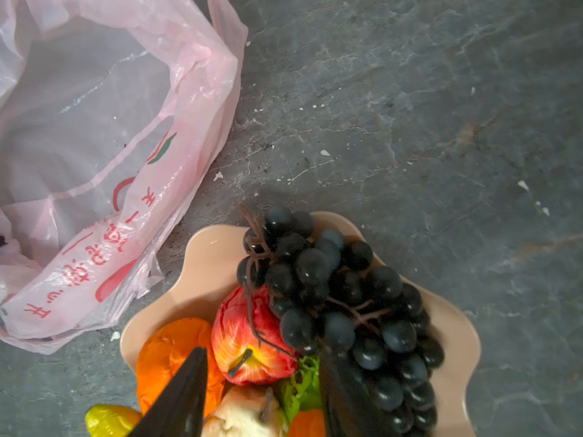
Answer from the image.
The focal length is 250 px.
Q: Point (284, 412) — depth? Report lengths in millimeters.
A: 158mm or so.
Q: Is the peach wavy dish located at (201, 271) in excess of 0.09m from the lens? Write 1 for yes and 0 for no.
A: 1
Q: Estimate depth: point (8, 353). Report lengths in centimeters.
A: Roughly 26cm from the viewpoint.
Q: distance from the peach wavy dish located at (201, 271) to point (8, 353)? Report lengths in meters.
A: It's about 0.30m.
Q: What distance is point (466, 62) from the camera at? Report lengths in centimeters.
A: Depth: 24cm.
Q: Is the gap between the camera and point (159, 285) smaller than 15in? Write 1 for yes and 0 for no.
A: 1
